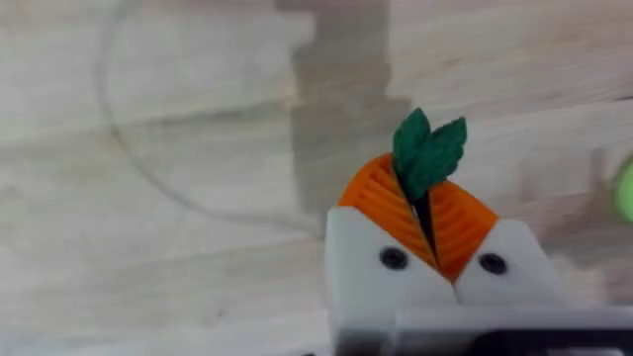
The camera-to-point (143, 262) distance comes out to 36.5 cm.
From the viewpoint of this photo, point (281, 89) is 32.3 cm away.
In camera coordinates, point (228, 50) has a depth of 31.2 cm.
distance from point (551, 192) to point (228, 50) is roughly 33.6 cm
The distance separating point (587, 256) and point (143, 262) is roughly 45.9 cm.
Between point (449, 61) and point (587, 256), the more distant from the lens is point (587, 256).
